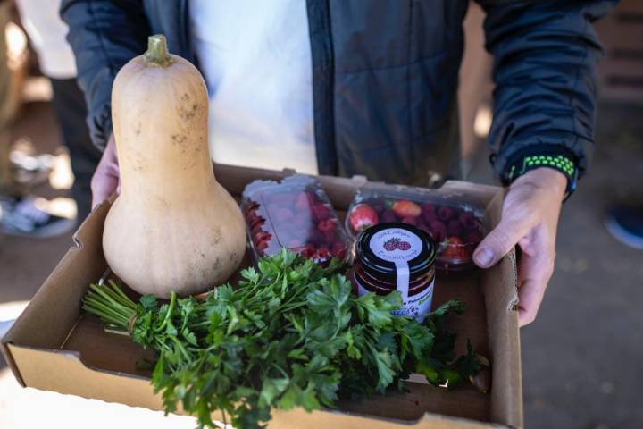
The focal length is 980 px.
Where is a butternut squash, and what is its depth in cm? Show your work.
Pixel: (167, 181)
Edge pixels: (151, 37), (181, 294)
Size in pixels = sqrt((181 - 151)^2 + (294 - 37)^2) = 259 px
Real size ≈ 22.6 cm
Distance = focal length * real size / size in pixels = 980 * 22.6 / 259 = 85.5 cm
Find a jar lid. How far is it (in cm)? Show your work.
Pixel: (395, 249)
Edge pixels: (355, 247), (435, 251)
Size in pixels = sqrt((435 - 355)^2 + (251 - 247)^2) = 80 px
Real size ≈ 6.8 cm
Distance = focal length * real size / size in pixels = 980 * 6.8 / 80 = 83.3 cm
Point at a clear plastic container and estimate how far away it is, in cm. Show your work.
Pixel: (422, 215)
Edge pixels: (354, 197), (481, 239)
Size in pixels = sqrt((481 - 354)^2 + (239 - 197)^2) = 134 px
Real size ≈ 13.1 cm
Distance = focal length * real size / size in pixels = 980 * 13.1 / 134 = 95.8 cm
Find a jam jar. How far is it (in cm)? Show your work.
Pixel: (396, 265)
Edge pixels: (368, 228), (430, 311)
Size in pixels = sqrt((430 - 368)^2 + (311 - 228)^2) = 104 px
Real size ≈ 8.8 cm
Distance = focal length * real size / size in pixels = 980 * 8.8 / 104 = 82.9 cm
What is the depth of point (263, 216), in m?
0.955
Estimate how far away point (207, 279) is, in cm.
88.1
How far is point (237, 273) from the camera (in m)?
0.923
